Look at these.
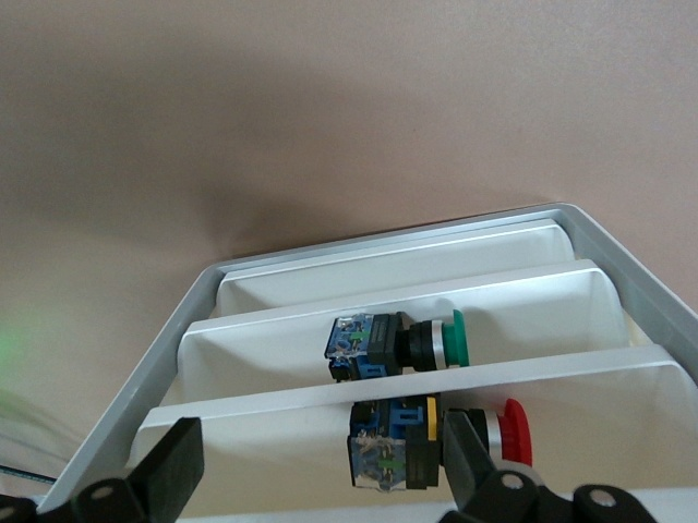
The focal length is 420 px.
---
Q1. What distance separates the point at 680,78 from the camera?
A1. 258 mm

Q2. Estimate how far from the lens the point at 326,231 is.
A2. 330 mm

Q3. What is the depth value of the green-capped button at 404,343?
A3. 244 mm

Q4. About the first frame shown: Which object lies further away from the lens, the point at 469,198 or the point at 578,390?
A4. The point at 469,198

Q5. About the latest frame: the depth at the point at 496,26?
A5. 250 mm

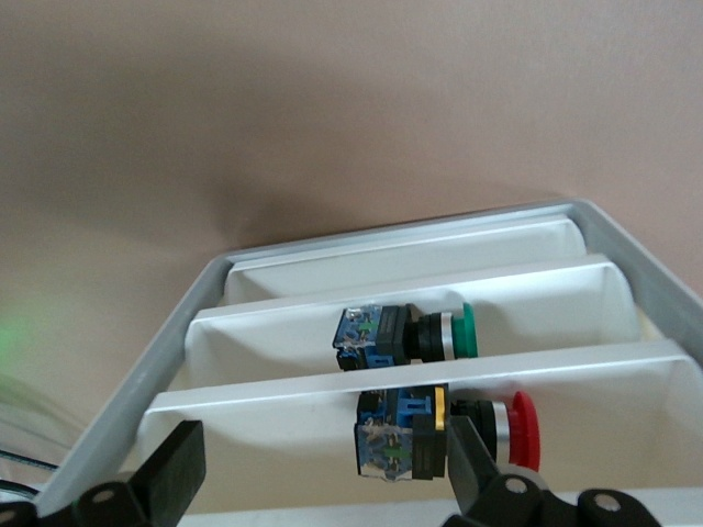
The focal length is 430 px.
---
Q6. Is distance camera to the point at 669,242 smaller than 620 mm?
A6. Yes

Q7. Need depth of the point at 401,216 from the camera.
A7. 323 mm

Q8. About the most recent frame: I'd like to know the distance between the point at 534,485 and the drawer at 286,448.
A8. 143 mm

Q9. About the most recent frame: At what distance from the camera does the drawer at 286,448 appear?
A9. 217 mm

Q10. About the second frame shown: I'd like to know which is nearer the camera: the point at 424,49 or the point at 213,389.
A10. The point at 213,389

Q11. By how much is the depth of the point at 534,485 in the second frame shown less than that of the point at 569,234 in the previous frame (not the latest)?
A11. 179 mm

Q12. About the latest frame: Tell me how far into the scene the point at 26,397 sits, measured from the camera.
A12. 479 mm

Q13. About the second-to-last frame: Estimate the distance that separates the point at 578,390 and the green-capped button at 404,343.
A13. 92 mm

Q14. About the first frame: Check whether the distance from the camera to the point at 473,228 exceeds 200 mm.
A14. Yes

